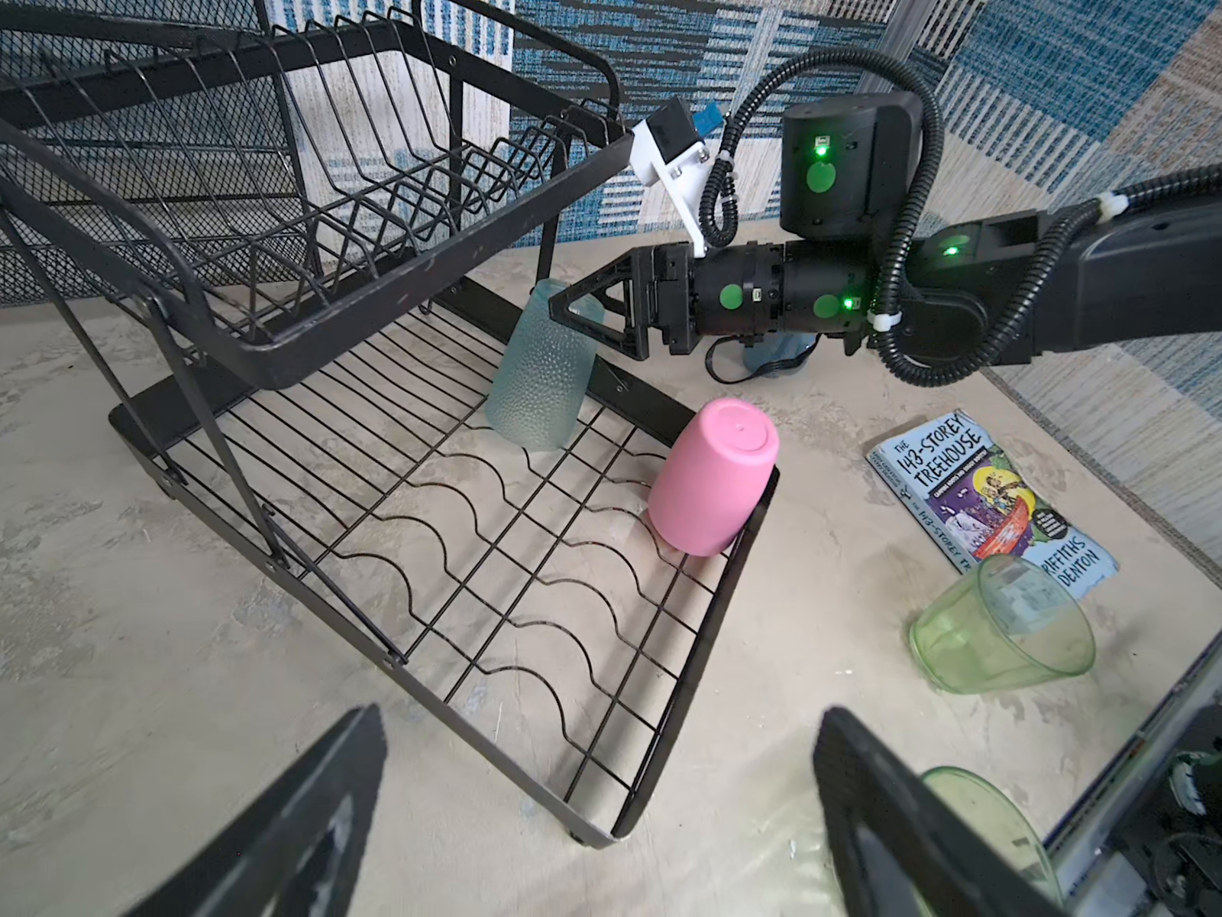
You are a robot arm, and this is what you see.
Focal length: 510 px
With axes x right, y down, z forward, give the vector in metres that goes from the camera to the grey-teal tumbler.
(-0.059, -0.028, 0.431)

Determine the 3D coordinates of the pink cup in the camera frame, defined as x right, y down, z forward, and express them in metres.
(0.076, 0.027, 0.361)

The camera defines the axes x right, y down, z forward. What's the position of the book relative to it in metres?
(0.351, 0.020, 0.525)

